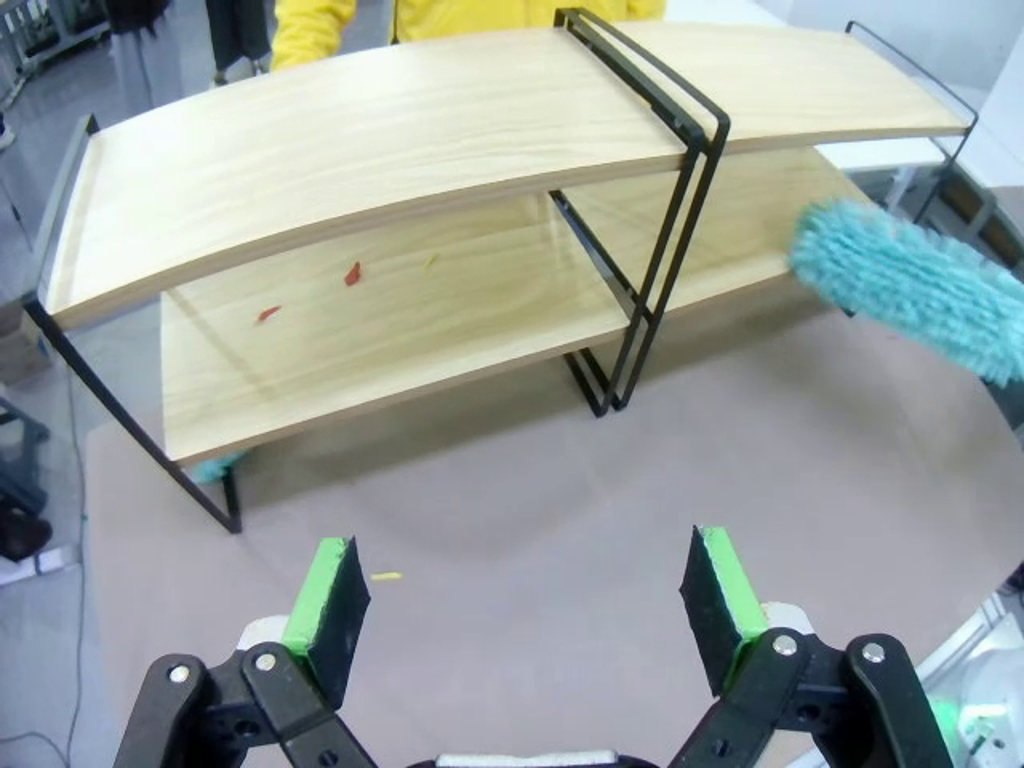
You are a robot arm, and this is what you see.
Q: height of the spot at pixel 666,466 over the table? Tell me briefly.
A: Its height is 0.0 in.
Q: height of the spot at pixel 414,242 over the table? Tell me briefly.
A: It's 6.2 in up.
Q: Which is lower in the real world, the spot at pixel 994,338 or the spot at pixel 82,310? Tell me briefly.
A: It's the spot at pixel 994,338.
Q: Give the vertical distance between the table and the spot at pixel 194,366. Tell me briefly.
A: It's 6.3 in up.
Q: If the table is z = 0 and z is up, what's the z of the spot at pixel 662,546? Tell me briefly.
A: It's 0.0 in up.
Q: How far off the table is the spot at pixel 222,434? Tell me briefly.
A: It's 6.3 in up.
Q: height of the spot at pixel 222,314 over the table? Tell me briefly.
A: It's 6.3 in up.
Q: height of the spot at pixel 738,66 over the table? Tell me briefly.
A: Its height is 13.3 in.
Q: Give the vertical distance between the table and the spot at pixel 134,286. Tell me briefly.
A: It's 13.2 in up.
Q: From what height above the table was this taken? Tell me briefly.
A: It's 21.3 in up.
